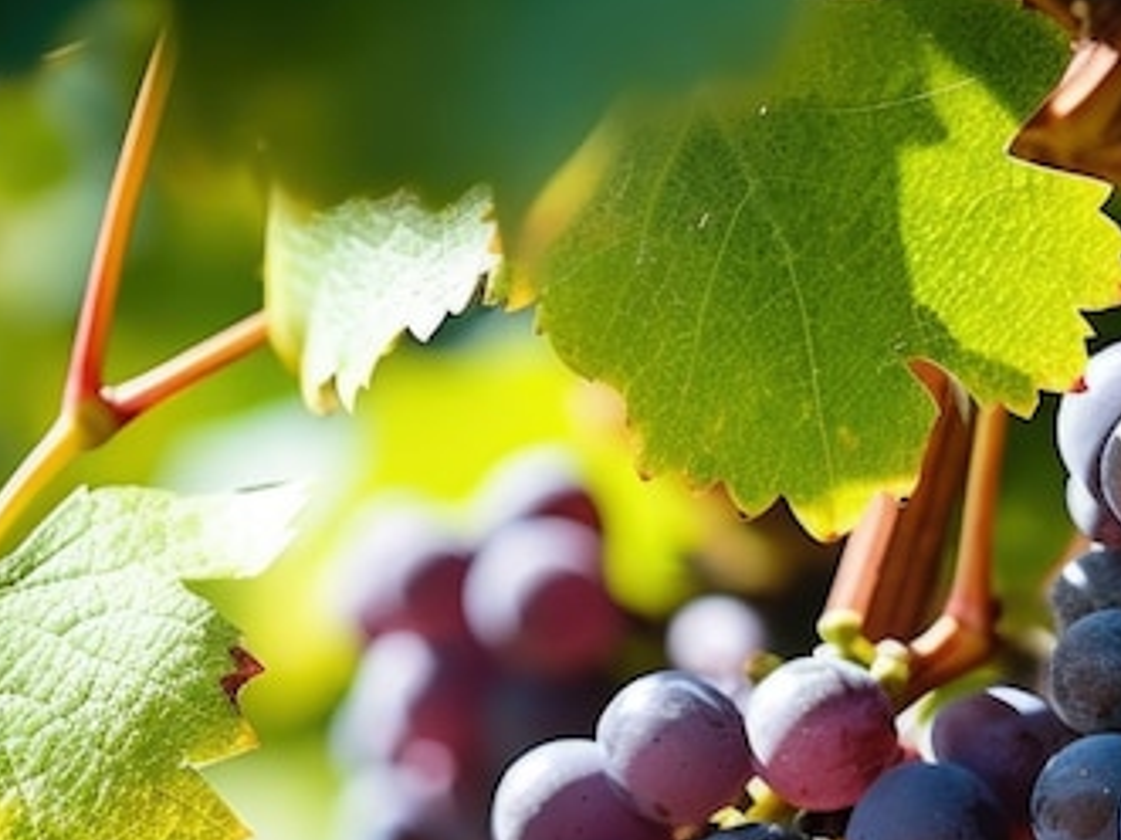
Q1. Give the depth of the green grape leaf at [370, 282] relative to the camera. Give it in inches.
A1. roughly 16.6 inches

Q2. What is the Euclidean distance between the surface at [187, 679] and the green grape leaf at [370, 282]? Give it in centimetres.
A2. roughly 4.6 centimetres

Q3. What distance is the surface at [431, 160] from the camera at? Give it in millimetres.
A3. roughly 332 millimetres

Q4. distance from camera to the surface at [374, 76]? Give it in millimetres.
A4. roughly 333 millimetres

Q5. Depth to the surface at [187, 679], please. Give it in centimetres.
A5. roughly 40.7 centimetres

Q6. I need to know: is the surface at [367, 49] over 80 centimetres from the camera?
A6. no

